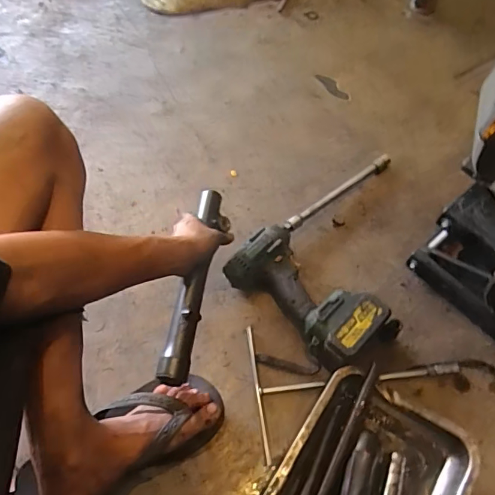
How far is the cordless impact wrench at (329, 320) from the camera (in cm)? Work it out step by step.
Edge pixels: (247, 241), (368, 349)
Physical size parallel to the image plane ~ 25.4 cm
Size in the image = sqrt((368 - 247)**2 + (349 - 241)**2) = 162 px
Focal length ~ 450 px
Depth = focal length * physical size / size in the image = 450 * 25.4 / 162 = 70.6 cm
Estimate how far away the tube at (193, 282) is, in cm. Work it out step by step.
Edge pixels: (217, 192), (169, 385)
Physical size parallel to the image plane ~ 29.1 cm
Size in the image = sqrt((217 - 169)**2 + (385 - 192)**2) = 199 px
Depth = focal length * physical size / size in the image = 450 * 29.1 / 199 = 65.8 cm
